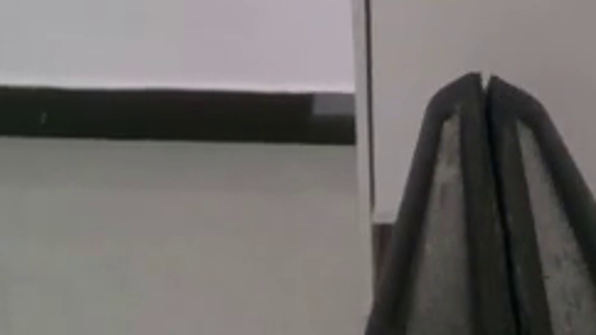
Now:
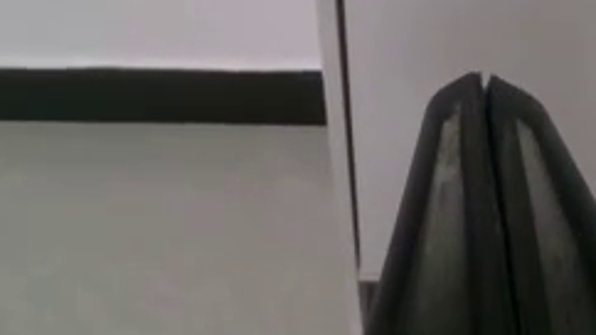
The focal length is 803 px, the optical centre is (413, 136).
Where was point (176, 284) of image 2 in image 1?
[219, 259]
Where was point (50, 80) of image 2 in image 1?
[118, 99]
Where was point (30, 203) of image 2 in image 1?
[96, 198]
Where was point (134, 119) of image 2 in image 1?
[183, 135]
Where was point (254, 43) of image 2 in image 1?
[289, 67]
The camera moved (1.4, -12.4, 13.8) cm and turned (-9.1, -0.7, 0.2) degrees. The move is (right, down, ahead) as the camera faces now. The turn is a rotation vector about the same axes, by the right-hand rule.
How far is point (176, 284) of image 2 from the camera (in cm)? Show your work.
Same point in image 1: (219, 259)
Lens distortion: small
Without the rotation = (219, 259) rotated by (9.1, 0.7, -0.2) degrees = (232, 131)
Shift in y = 131 - 284 = -153 px
Pixels from centre = 131 - 136 = -5 px
Depth = (focal length × move down - pixels from centre × move ahead) / shift = (803 × (-12.4) - (-5) × 13.8) / (-153) = (-9957.2 - (-69)) / (-153) = -9888.2 / (-153) = 64.6 cm
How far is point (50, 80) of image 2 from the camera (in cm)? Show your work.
Same point in image 1: (118, 99)
Lens distortion: small
Without the rotation = (118, 99) rotated by (9.1, 0.7, -0.2) degrees = (123, -29)
Shift in y = -29 - 80 = -109 px
Pixels from centre = -29 - 136 = -165 px
Depth = (focal length × move down - pixels from centre × move ahead) / shift = (803 × (-12.4) - (-165) × 13.8) / (-109) = (-9957.2 - (-2277)) / (-109) = -7680.2 / (-109) = 70.5 cm
